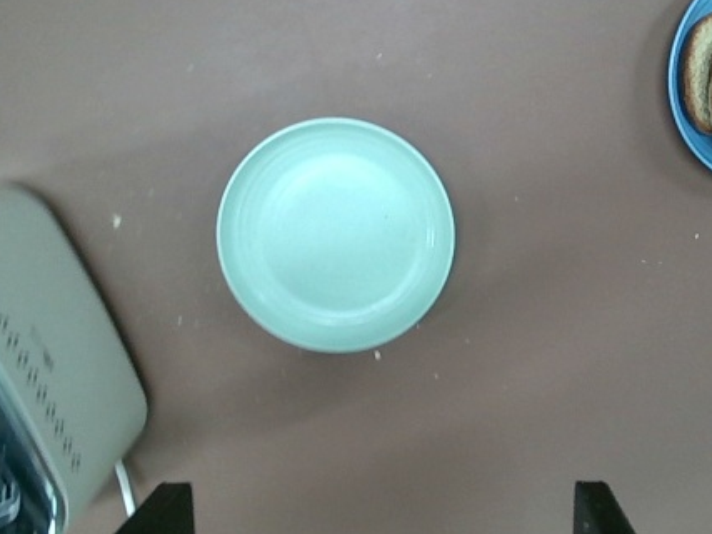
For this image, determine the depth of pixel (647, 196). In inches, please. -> 22.0 inches
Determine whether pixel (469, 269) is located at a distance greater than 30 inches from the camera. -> No
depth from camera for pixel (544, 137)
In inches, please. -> 21.6 inches
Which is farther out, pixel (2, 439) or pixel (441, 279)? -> Pixel (441, 279)
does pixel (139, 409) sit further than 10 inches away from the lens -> Yes
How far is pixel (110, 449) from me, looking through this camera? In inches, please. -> 20.4 inches
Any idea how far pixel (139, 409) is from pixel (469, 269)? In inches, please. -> 12.2 inches
